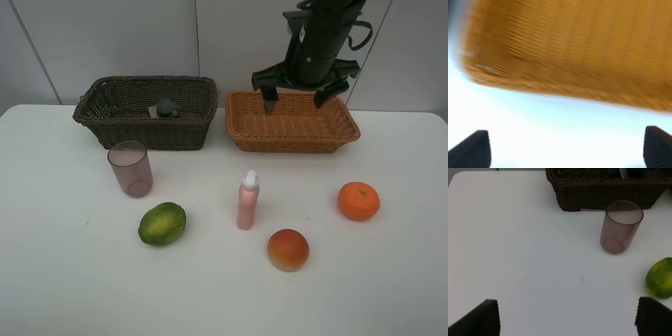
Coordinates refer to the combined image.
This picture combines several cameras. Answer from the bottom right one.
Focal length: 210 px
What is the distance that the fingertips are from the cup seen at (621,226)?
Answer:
10.9 inches
